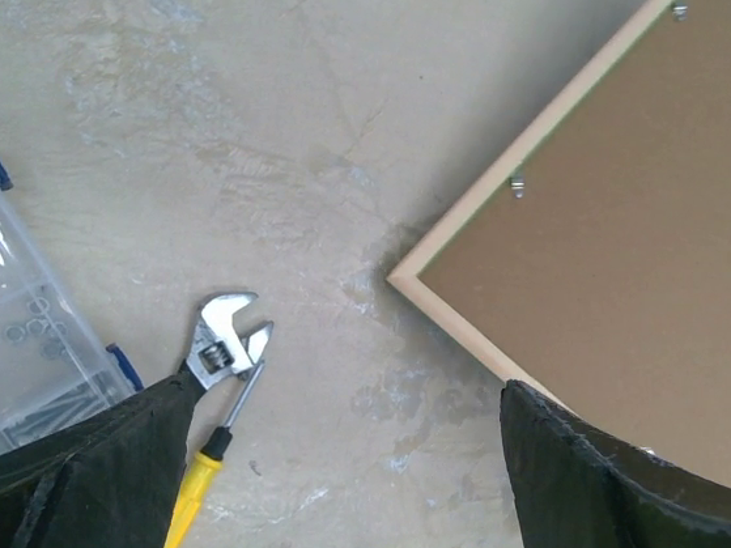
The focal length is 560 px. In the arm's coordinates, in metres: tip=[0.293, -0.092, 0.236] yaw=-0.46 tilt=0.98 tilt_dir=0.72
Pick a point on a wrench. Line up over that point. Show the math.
Wrench: at (222, 335)
Spot straight below the gripper: (178, 346)
Offset right in the picture ≈ 0.024 m
Offset up in the picture ≈ 0.006 m
Picture right, in the arm's axes = (cos(yaw), sin(yaw)) = (cos(-0.46), sin(-0.46)) = (0.896, -0.444)
Picture up, in the arm's axes = (-sin(yaw), cos(yaw)) = (0.444, 0.896)
Move = offset right * picture right + offset up * picture up = 0.024 * (0.896, -0.444) + 0.006 * (0.444, 0.896) = (0.024, -0.005) m
Target = tip + move = (0.293, -0.092) + (0.024, -0.005) = (0.317, -0.097) m
Length of the move = sqrt(0.024^2 + (-0.005)^2) = 0.025 m
Lined up before the move (within 0.02 m)? 0.025 >= 0.02, so no
